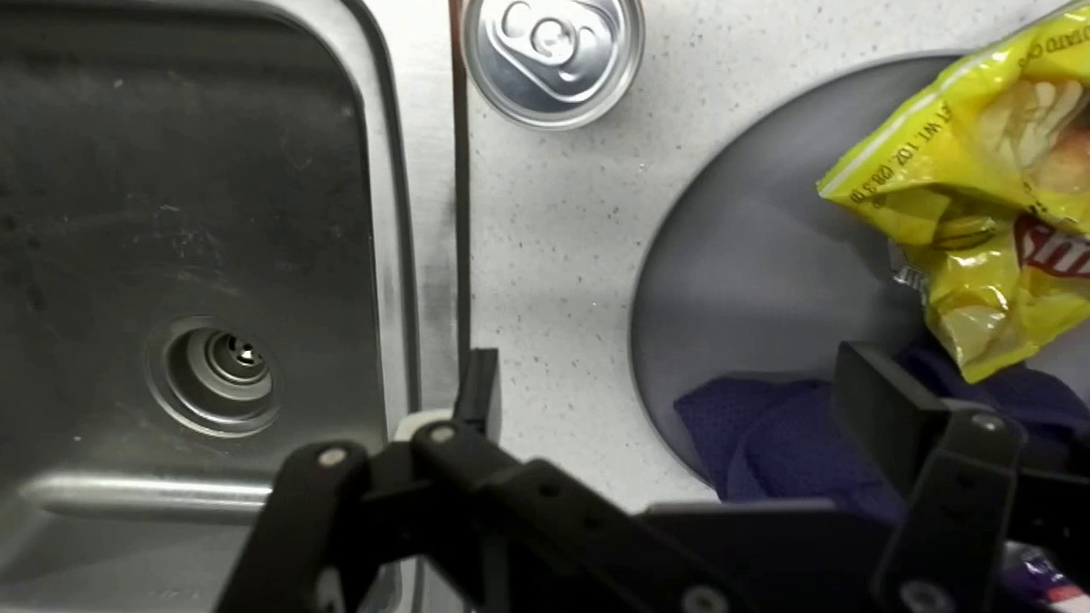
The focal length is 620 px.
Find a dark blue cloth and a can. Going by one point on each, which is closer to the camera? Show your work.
Dark blue cloth: at (777, 452), depth ~ 30.1 cm
Can: at (550, 49), depth ~ 18.7 cm
Compare the depths: 18.7 < 30.1
Closer to the camera: can
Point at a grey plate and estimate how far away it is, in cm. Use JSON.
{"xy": [766, 286], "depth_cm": 32.6}
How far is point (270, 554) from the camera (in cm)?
8.4
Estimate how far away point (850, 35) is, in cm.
27.7
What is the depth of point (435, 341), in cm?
34.4
